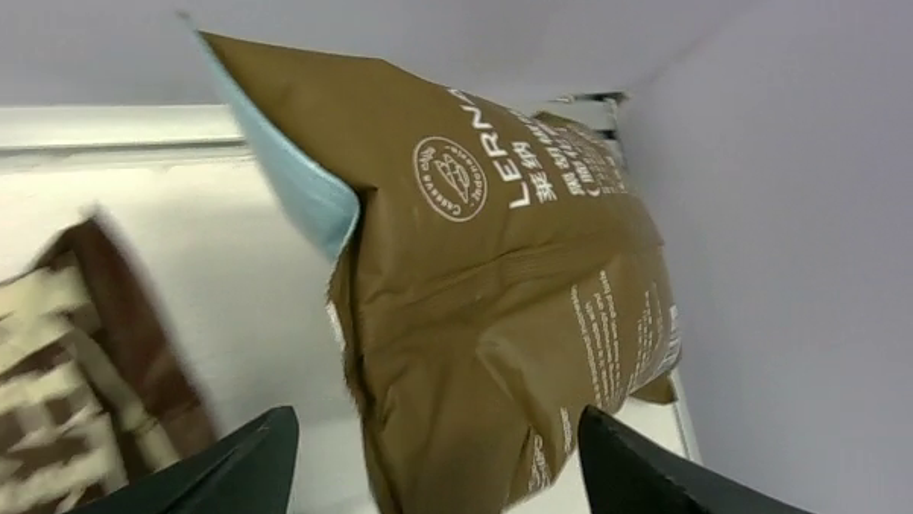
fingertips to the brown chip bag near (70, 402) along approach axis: 2.2 cm
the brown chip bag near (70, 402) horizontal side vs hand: left
